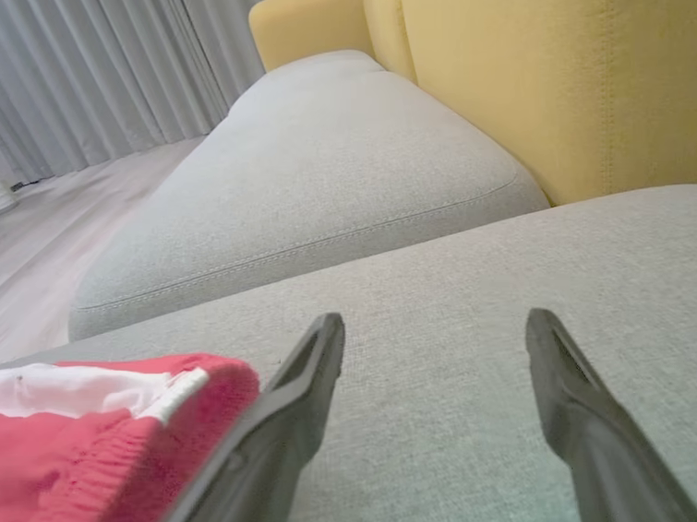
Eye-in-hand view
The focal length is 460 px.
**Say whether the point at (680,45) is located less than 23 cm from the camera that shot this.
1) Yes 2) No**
2)

